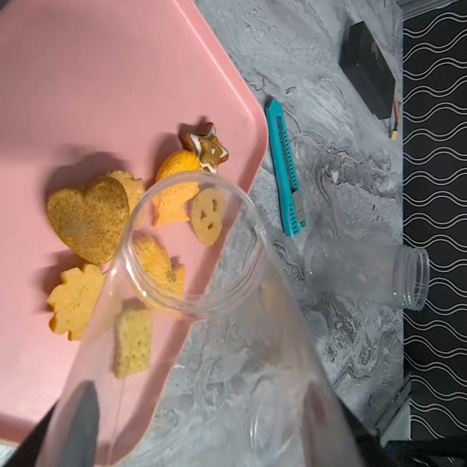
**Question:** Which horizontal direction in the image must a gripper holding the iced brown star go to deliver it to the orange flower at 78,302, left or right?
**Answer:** left

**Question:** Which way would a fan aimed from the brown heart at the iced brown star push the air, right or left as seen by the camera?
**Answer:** right

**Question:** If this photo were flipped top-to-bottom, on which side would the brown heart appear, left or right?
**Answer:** left

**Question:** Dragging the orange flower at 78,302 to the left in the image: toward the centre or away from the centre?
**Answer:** away from the centre

